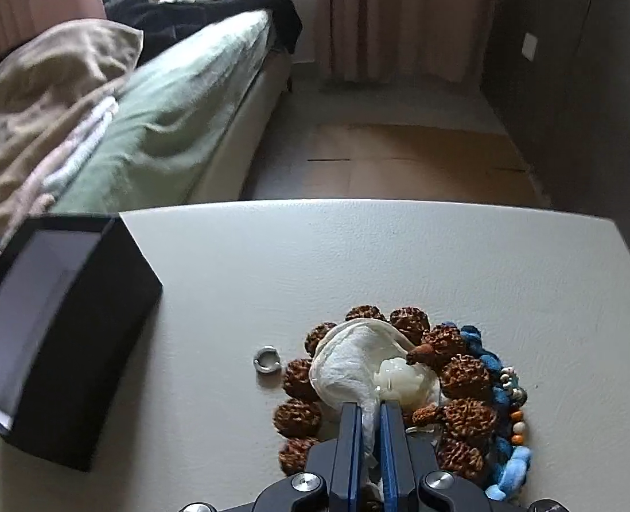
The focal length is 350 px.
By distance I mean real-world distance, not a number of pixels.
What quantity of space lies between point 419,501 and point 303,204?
186 mm

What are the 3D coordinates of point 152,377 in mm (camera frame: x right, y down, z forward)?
(-84, 57, 158)

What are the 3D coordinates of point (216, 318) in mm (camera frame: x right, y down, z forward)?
(-51, 31, 177)

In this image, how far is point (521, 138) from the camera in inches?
38.60

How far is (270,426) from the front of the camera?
0.137 m

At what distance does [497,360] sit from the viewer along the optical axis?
0.125 metres

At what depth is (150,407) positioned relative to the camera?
5.81 inches

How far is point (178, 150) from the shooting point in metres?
0.500

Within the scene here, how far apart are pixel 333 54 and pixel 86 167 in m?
1.212

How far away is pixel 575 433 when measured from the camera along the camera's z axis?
112 millimetres

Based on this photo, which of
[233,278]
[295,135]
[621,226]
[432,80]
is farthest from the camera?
[432,80]

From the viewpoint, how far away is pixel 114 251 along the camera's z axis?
15.0 centimetres

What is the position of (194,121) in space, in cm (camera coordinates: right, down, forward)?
(-20.5, -23.1, 54.3)

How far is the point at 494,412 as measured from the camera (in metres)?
0.099

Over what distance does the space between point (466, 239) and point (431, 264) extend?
0.101ft

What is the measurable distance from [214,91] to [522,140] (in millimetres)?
934

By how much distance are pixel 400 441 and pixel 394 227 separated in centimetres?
13.9

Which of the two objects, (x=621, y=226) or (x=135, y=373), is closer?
(x=135, y=373)

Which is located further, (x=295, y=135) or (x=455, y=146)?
(x=295, y=135)

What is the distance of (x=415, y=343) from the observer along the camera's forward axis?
0.131 m

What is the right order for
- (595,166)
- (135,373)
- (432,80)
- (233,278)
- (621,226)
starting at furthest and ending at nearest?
(432,80)
(595,166)
(621,226)
(233,278)
(135,373)

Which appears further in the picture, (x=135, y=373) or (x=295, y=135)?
(x=295, y=135)

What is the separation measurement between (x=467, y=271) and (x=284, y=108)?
127.9 centimetres
